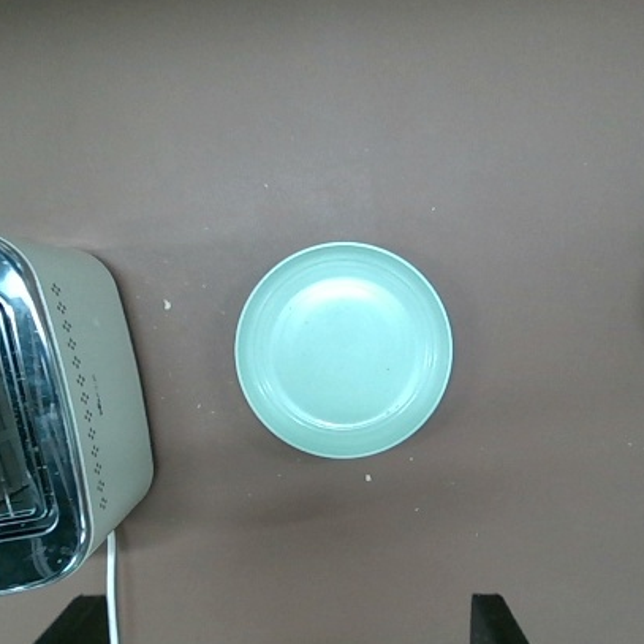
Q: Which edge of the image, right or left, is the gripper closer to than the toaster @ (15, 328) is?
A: Right.
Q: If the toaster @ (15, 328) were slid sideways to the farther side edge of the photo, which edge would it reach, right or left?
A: Right.
